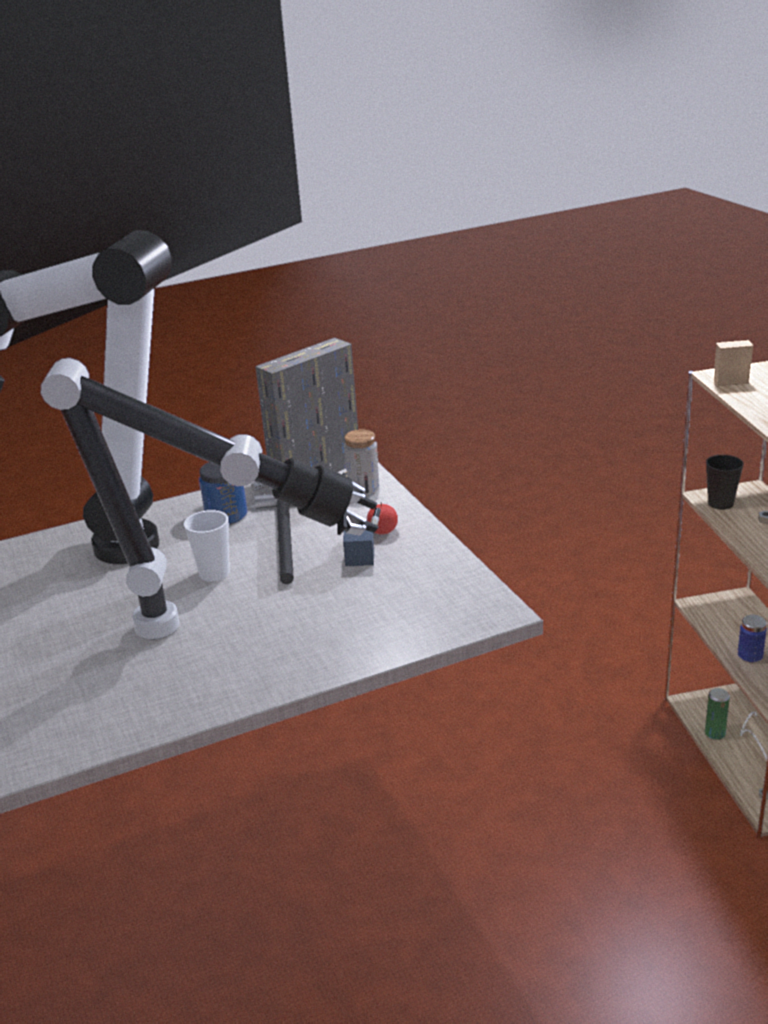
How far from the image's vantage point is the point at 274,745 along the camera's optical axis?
3023 mm

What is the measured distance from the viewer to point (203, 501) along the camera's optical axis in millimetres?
2210

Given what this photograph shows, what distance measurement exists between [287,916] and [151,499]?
1.023 meters

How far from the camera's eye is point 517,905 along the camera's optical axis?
2507mm

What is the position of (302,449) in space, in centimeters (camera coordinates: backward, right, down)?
(-229.9, -16.6, -12.7)

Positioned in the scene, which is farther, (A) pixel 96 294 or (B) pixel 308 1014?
(B) pixel 308 1014

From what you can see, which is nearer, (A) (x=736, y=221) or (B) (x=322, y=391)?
(B) (x=322, y=391)

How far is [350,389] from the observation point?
233.2 cm

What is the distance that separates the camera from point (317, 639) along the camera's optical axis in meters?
1.866

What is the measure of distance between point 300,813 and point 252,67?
213.01 inches

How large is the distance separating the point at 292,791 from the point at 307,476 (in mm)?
1366

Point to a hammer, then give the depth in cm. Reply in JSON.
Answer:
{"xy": [282, 534], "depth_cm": 212.4}

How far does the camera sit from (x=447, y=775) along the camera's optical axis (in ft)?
9.454

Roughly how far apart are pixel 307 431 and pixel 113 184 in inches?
174.88

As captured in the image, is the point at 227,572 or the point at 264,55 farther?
the point at 264,55

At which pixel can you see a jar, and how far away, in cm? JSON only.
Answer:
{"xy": [362, 460], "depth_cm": 224.0}

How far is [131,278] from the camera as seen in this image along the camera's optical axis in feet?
5.969

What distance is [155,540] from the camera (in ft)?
7.019

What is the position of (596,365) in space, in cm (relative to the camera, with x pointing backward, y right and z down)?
(-516.4, 97.1, -66.9)
